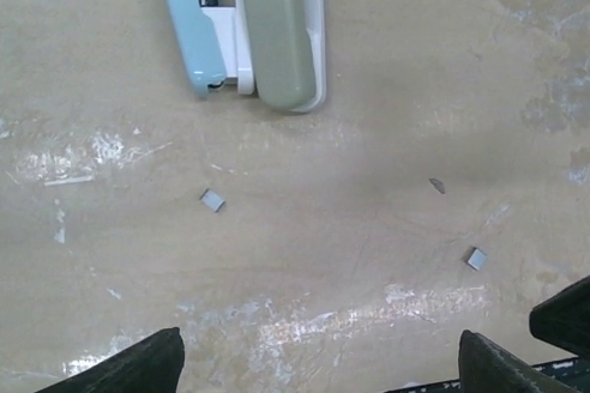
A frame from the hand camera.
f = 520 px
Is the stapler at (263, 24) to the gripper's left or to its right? left
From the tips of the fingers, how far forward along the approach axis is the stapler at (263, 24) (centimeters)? 19.2cm
